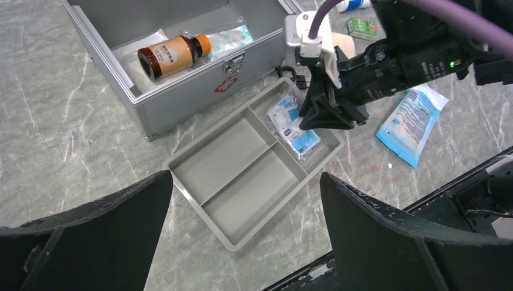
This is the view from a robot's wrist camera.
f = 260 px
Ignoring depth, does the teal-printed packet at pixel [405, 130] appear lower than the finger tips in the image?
No
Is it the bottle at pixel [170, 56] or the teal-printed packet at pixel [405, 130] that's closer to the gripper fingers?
The bottle
